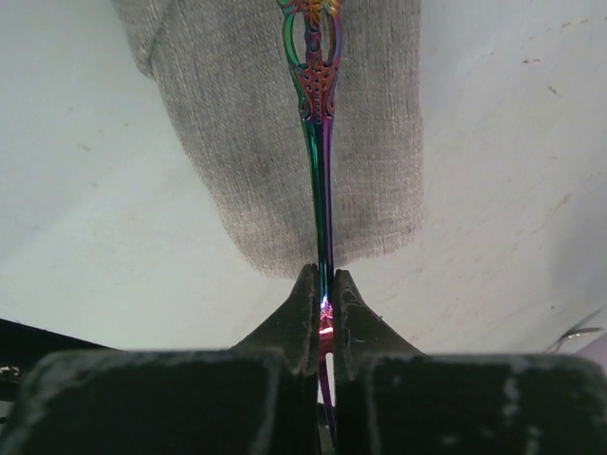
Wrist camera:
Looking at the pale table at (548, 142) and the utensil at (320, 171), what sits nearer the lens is the utensil.
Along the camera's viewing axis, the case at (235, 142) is 5.1 inches out.
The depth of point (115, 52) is 4.8 inches.
